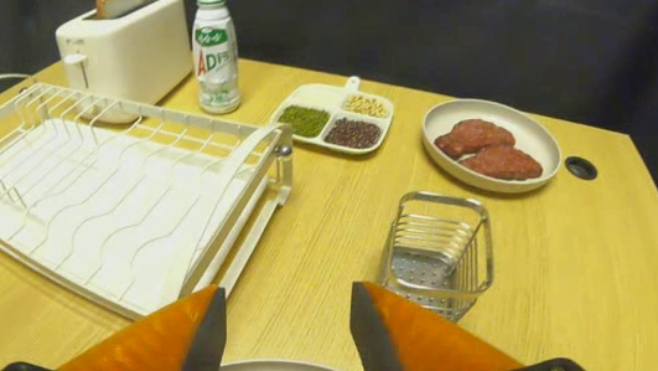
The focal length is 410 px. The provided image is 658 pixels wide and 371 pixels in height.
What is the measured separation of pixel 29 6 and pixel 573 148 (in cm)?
134.3

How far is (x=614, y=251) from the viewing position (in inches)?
15.18

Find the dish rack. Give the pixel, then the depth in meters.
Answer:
(108, 197), 0.400 meters

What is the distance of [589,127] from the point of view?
630 mm

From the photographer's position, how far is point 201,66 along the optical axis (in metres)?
0.512

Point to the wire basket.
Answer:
[436,252]

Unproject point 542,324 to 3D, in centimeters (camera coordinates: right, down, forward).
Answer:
(19.7, 15.3, 31.8)

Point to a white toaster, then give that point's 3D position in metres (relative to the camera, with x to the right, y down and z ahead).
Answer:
(124, 46), at (-0.265, -0.201, 0.450)

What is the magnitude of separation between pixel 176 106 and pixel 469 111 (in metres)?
0.452

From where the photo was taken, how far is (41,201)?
1.244ft

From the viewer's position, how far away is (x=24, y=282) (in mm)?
305

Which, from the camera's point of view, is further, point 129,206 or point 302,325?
point 129,206

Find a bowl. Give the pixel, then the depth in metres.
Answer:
(491, 145), 0.520 metres

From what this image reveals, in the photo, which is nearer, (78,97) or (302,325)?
(302,325)

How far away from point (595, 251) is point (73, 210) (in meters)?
0.581

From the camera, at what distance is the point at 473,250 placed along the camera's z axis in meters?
0.307

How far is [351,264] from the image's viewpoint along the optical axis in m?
0.377

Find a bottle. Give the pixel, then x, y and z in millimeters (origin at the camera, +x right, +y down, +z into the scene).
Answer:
[217, 50], at (-147, -204, 496)

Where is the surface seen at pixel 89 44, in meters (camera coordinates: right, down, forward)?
(-0.301, -0.196, 0.417)

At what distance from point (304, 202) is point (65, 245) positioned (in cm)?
26.0

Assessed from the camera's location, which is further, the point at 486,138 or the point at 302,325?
the point at 486,138

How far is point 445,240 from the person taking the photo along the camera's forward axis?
1.129 feet

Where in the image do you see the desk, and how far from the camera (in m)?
(343, 252), 0.390 m
